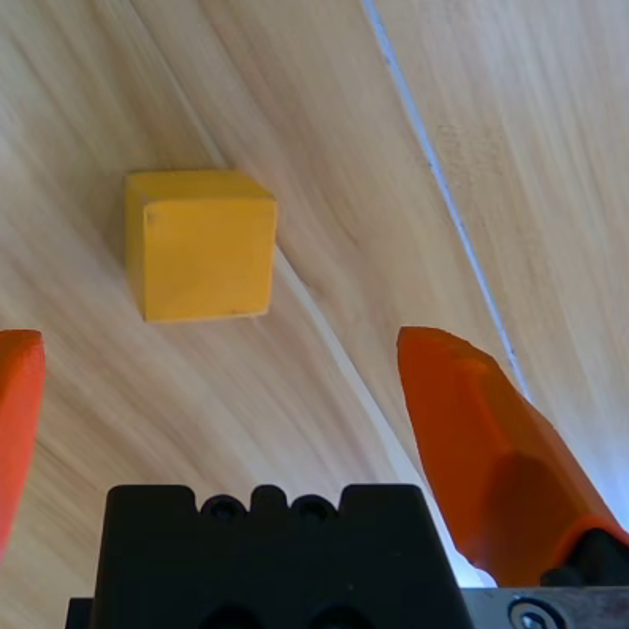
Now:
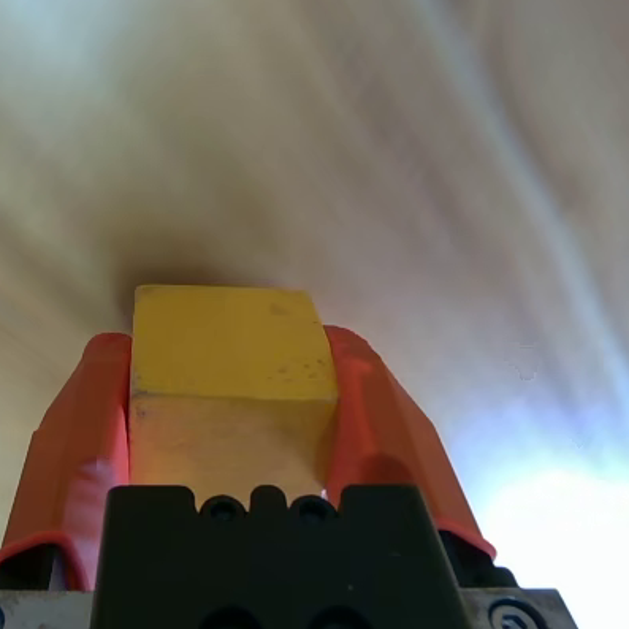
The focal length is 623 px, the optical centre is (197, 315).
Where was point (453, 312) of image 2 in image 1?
[265, 363]
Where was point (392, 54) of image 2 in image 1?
hidden
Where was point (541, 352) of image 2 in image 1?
[319, 388]
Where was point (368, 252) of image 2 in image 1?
[212, 326]
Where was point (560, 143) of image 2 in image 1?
[307, 261]
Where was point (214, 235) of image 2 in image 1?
[121, 317]
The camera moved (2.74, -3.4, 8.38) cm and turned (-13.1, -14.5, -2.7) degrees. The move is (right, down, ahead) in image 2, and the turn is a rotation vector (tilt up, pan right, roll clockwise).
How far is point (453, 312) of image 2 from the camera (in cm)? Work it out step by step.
Match in image 1: (265, 363)
Lens distortion: small
Corrected for the turn = (265, 363) rotated by (13.1, 14.5, 2.7) degrees = (436, 225)
Shift in y = 225 - 312 = -87 px
Pixels from centre = 225 - 315 = -90 px
Depth = (focal length * move down - pixels from centre * move ahead) / shift = (623 * (-3.4) - (-90) * 8.38) / (-87) = (-2118.2 - (-754.2)) / (-87) = -1364 / (-87) = 15.7 cm
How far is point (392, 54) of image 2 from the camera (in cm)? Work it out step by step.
Match in image 1: hidden, so can't triangulate
Estimated depth ~ 11.6 cm
